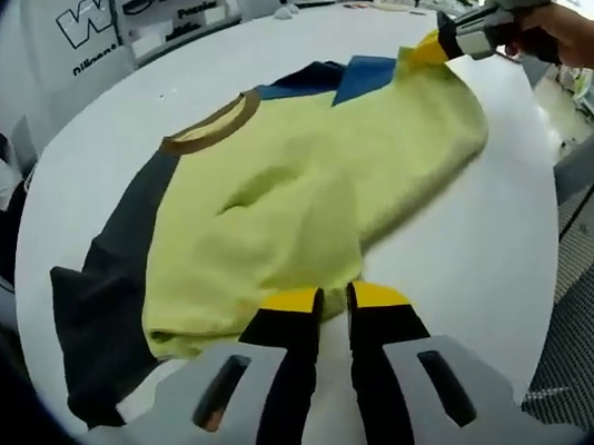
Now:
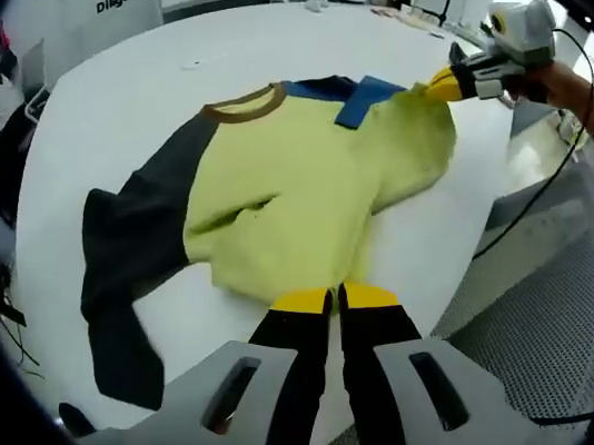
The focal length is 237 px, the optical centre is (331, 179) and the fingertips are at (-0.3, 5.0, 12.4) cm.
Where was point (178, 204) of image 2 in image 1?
[137, 273]
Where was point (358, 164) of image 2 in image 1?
[366, 156]
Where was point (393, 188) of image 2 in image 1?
[421, 172]
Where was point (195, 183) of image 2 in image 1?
[154, 240]
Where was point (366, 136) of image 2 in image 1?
[370, 121]
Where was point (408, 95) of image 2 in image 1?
[405, 64]
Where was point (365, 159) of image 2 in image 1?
[375, 149]
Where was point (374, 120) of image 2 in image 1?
[376, 101]
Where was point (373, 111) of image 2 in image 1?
[372, 92]
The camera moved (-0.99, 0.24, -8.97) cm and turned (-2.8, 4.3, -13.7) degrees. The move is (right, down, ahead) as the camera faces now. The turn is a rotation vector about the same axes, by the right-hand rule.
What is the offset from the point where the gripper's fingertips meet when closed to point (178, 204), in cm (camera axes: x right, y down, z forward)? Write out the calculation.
Match in image 1: (137, 273)
Lens distortion: too large to triangulate
Depth by eye ≈ 19.8 cm
Right of the camera ≈ -15.1 cm
Down from the camera ≈ 2.4 cm
From the fingertips = (right, down, depth) - fingertips = (-15.1, 2.4, 19.8) - (-0.3, 5.0, 12.4) = (-14.8, -2.6, 7.4) cm
Would the fingertips close on that exact spot? no
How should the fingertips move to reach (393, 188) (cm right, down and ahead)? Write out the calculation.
Match in image 1: (421, 172)
Lens distortion: too large to triangulate
Depth by eye ≈ 25.2 cm
Right of the camera ≈ 6.8 cm
Down from the camera ≈ 0.9 cm
From the fingertips = (right, down, depth) - fingertips = (6.8, 0.9, 25.2) - (-0.3, 5.0, 12.4) = (7.1, -4.1, 12.8) cm
Would the fingertips close on that exact spot? no
